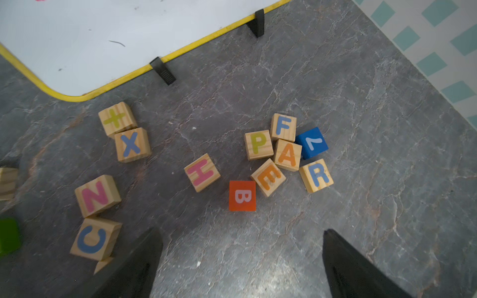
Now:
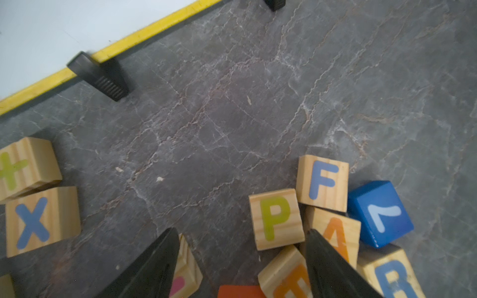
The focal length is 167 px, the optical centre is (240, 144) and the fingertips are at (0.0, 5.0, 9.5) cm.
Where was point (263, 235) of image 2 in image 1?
[252, 151]
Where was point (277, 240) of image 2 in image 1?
[259, 153]
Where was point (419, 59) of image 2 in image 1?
[339, 66]
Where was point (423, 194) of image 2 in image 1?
[338, 137]
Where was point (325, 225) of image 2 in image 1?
[284, 146]
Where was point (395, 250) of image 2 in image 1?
[319, 159]
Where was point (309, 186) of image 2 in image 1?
[275, 128]
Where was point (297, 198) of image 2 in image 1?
[270, 134]
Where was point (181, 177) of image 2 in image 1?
[206, 127]
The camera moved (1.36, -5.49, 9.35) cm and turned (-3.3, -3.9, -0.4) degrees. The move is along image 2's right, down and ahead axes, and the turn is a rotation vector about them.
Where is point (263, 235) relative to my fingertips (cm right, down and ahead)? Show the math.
Same point in image 1: (252, 151)
Lens distortion: small
Without the rotation = (252, 151) rotated by (3.3, 3.9, 0.4) degrees = (263, 142)
Shift in y = 142 − 235 = -93 px
Pixels from centre = 142 − 144 = -2 px
Depth = (focal length × move down − pixels from centre × move ahead) / shift = (167 × (-5.49) − (-2) × 9.35) / (-93) = (-916.83 − (-18.7)) / (-93) = -898.13 / (-93) = 9.7 cm
Right of the camera ≈ 1.3 cm
Down from the camera ≈ 4.9 cm
From the fingertips = (right, down, depth) − fingertips = (1.3, 4.9, 9.7) − (0.0, 5.0, 9.5) = (1.3, -0.1, 0.2) cm
Would the fingertips close on that exact spot? yes
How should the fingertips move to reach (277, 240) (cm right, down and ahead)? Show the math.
Same point in image 1: (259, 153)
Lens distortion: small
Without the rotation = (259, 153) rotated by (3.3, 3.9, 0.4) degrees = (271, 144)
Shift in y = 144 − 240 = -96 px
Pixels from centre = 144 − 144 = 0 px
Depth = (focal length × move down − pixels from centre × move ahead) / shift = (167 × (-5.49) − 0 × 9.35) / (-96) = (-916.83 − 0) / (-96) = -916.83 / (-96) = 9.6 cm
Right of the camera ≈ 2.1 cm
Down from the camera ≈ 5.1 cm
From the fingertips = (right, down, depth) − fingertips = (2.1, 5.1, 9.6) − (0.0, 5.0, 9.5) = (2.1, 0.1, 0.1) cm
Would the fingertips close on that exact spot? maybe
